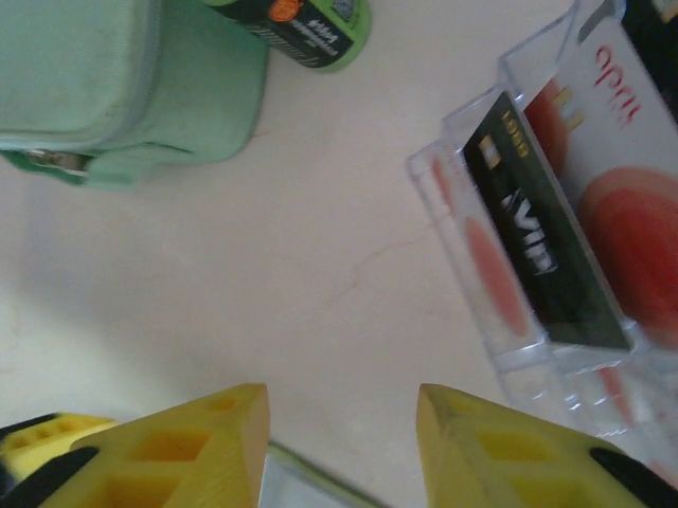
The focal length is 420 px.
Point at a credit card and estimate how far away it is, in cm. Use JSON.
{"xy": [552, 258], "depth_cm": 13.5}
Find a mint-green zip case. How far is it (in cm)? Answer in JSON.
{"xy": [135, 85], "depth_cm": 18.2}
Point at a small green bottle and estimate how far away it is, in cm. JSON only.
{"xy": [323, 34], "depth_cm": 19.6}
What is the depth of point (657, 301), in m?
0.112
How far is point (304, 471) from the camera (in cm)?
25.2
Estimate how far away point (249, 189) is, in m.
0.264
